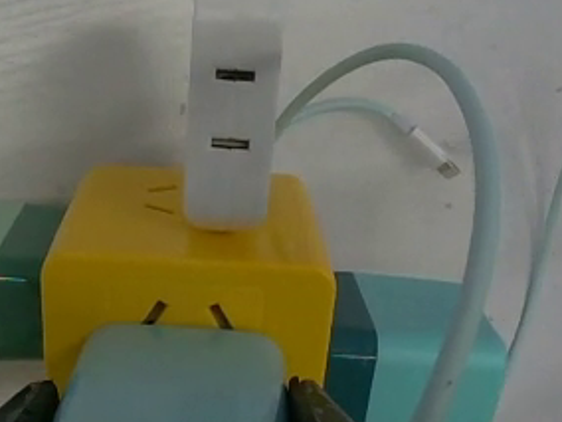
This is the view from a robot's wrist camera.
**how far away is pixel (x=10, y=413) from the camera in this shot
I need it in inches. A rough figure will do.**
5 in

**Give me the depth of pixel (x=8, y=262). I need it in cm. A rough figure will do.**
17 cm

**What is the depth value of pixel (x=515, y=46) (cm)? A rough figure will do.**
30 cm

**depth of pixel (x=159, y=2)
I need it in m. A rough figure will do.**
0.23 m

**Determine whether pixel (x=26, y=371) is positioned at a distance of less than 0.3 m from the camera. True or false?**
True

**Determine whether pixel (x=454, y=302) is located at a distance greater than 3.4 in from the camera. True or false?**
True

